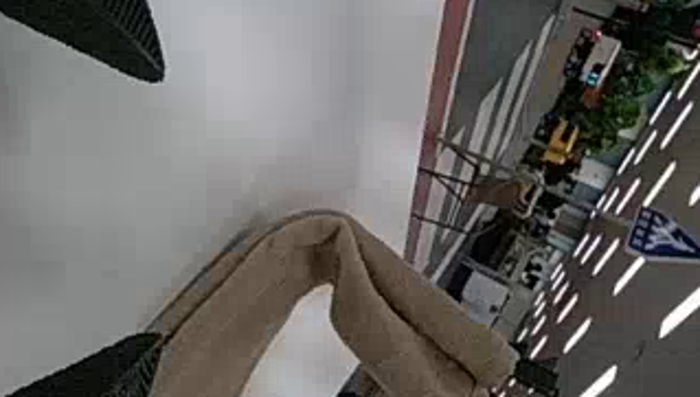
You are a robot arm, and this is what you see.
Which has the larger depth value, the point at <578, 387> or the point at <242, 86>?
The point at <578, 387>.

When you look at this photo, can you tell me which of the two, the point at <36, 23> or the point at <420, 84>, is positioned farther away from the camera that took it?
The point at <420, 84>.

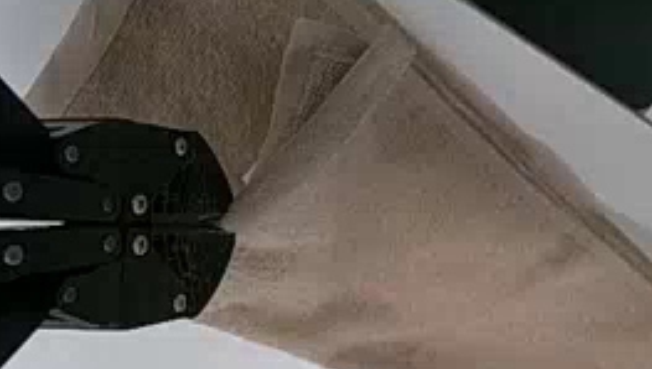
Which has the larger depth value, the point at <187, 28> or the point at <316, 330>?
The point at <316, 330>.

